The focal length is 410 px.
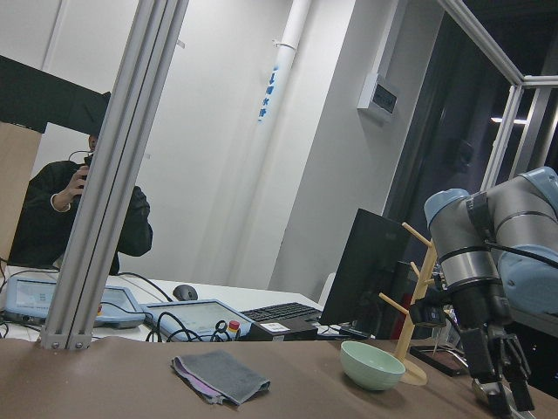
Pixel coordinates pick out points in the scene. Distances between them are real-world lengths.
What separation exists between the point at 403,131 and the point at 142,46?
2905 millimetres

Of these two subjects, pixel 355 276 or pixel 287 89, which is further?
pixel 287 89

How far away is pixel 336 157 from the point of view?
277.3 cm

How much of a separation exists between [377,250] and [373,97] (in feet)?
5.939

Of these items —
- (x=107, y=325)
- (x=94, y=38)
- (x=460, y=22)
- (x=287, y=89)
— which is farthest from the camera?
(x=287, y=89)

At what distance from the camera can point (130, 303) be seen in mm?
1081

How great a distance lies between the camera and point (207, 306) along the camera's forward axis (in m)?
1.257

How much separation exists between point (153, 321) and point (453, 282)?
0.734 metres

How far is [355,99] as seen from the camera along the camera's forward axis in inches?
108.83

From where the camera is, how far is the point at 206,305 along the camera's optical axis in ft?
4.136

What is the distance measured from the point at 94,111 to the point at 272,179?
5.614ft

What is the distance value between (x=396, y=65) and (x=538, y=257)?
2.764 m

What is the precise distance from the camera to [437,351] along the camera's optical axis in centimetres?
120.7

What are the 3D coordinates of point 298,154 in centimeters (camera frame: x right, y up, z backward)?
(12.6, 37.2, -265.3)

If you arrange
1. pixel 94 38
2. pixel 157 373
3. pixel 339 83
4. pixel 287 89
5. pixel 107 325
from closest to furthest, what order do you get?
pixel 157 373 < pixel 107 325 < pixel 94 38 < pixel 339 83 < pixel 287 89

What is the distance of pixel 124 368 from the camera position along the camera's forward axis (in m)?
0.605

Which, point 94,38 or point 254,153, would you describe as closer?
point 94,38

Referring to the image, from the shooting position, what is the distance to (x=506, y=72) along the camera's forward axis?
4.290ft

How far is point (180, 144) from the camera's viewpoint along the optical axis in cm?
281.1

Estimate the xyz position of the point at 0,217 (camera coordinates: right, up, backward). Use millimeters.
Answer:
(-723, -15, -1047)

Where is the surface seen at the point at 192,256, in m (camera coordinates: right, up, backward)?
(-0.656, -0.333, -3.054)

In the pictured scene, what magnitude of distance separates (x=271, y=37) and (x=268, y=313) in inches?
91.67

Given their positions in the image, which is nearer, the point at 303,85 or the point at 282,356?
the point at 282,356
